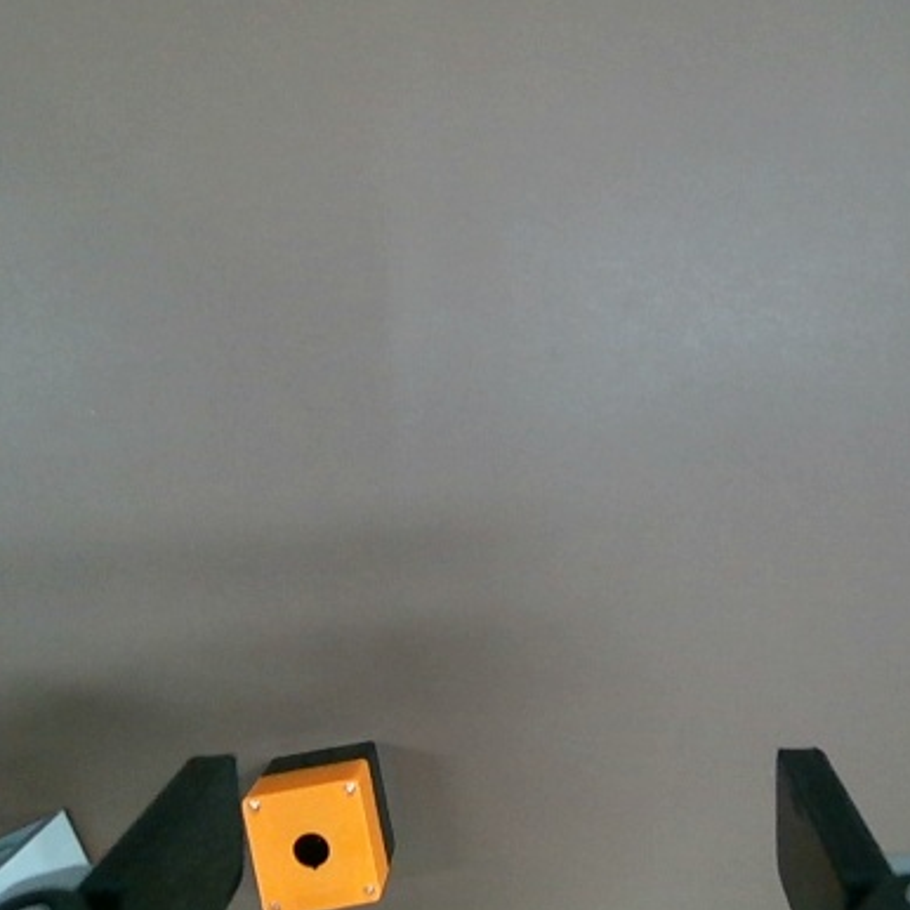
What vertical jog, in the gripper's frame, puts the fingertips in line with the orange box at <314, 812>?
Shift 21.4cm down.
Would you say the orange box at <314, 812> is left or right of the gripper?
Left, I think.
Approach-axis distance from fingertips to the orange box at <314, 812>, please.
Around 36.7cm to go.
